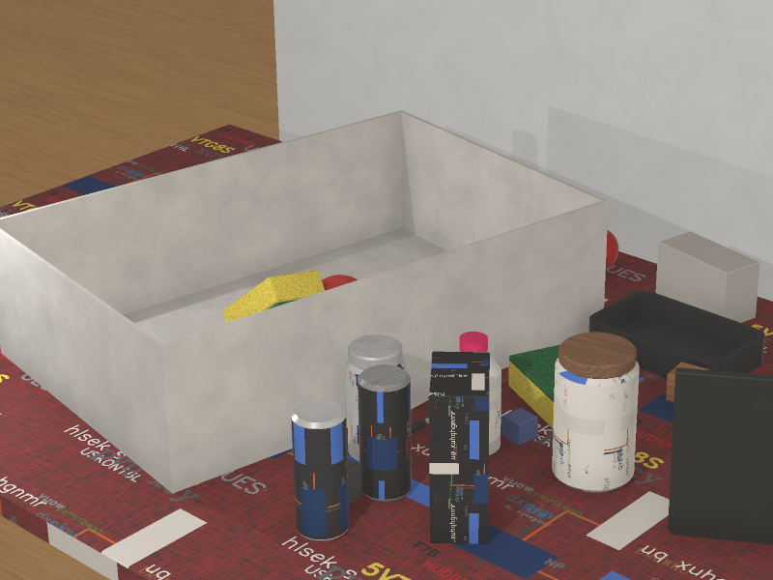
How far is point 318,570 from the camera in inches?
68.43

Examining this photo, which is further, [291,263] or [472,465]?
[291,263]

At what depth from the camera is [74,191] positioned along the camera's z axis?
8.580ft

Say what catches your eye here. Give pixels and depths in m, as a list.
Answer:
- box (459, 447): 1.729 m
- tray (680, 334): 2.169 m

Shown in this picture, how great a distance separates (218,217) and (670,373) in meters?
0.617

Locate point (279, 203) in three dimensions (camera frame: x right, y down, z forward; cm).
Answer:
(-13.7, -11.1, 233.0)

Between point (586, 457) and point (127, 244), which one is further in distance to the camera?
point (127, 244)

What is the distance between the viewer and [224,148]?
2765 mm

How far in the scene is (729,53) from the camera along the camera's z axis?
7.619ft

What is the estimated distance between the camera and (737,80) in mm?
2327

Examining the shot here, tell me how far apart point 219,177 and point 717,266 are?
0.620 meters

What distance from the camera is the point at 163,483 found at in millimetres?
1879

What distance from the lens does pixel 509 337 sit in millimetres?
2094

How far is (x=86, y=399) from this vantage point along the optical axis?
1.986 meters

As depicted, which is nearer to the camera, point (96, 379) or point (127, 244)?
point (96, 379)

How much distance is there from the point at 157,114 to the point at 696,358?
3410 millimetres

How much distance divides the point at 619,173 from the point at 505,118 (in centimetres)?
20.6

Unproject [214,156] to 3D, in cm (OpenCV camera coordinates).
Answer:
(-26.0, -20.2, 273.6)
